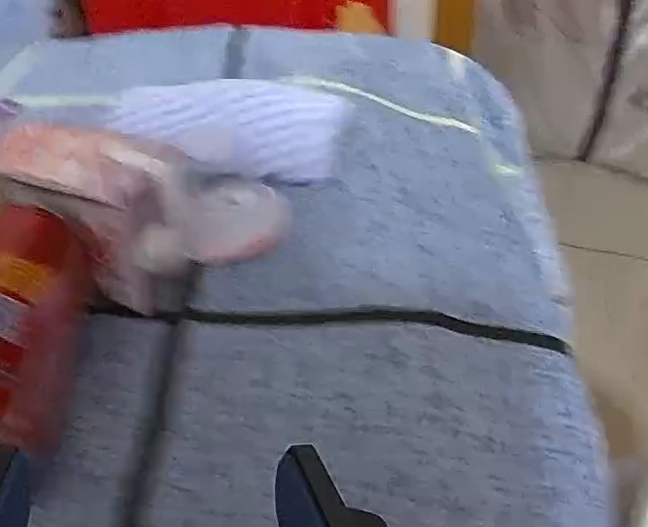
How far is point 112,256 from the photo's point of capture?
0.619 ft

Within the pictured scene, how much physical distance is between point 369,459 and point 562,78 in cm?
124.8

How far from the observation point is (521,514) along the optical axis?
15.6cm

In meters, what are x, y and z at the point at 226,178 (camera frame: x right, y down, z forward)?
(-0.043, -0.038, 0.264)

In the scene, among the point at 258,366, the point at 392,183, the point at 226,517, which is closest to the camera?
the point at 226,517

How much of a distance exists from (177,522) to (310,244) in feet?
0.389

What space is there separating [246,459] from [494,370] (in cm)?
8.7

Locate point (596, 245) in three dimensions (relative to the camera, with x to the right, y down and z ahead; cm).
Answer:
(56.5, -4.4, 113.6)

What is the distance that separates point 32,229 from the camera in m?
0.170

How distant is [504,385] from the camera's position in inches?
7.50

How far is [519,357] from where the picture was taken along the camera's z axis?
20.1 cm

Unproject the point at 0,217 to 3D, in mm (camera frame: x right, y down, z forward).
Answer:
(-102, -16, 171)

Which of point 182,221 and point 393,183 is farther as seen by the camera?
point 393,183

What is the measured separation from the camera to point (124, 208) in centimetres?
17.7

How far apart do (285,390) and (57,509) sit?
77 mm

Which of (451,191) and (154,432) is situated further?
(451,191)

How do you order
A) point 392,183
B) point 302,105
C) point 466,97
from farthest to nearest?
point 466,97 → point 392,183 → point 302,105

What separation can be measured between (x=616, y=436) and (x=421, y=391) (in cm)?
78.5

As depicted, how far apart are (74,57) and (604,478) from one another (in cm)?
40.0

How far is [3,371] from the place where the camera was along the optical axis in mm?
135

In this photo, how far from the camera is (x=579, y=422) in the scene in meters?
0.190

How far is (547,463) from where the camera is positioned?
0.172 m
